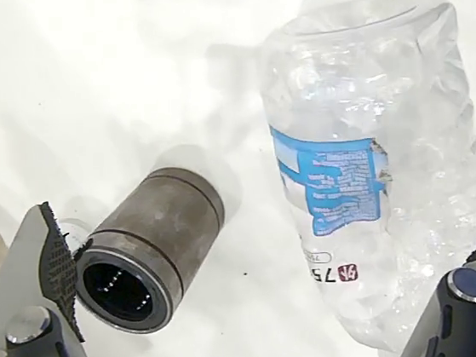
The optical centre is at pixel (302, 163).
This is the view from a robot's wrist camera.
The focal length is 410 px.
> Where in 3D space is the dark metal cylinder, relative to the camera? Use the camera axes x right, y down, z forward and give the answer in centimeters.
(-5.2, 3.2, 17.8)
